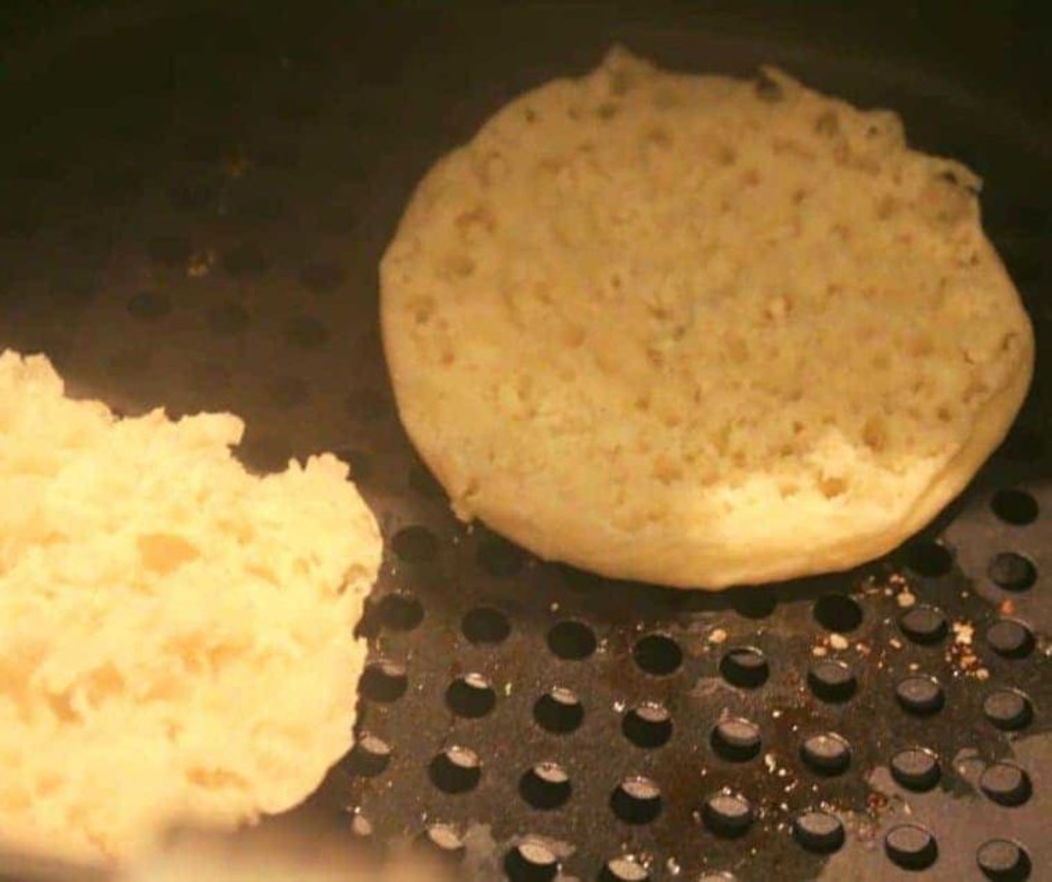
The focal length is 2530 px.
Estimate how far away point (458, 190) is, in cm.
36.6
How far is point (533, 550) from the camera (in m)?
0.341
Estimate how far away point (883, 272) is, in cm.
35.8
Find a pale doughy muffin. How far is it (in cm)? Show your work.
Position in the image: (702, 327)
Edge pixels: (386, 294), (1029, 360)
Size in the image = √((1029 − 386)² + (360 − 294)²) = 646 px
Actual size ≈ 9.0 cm
Distance from the camera = focal length × actual size ÷ size in the image = 2530 × 9.0 ÷ 646 = 35.2 cm
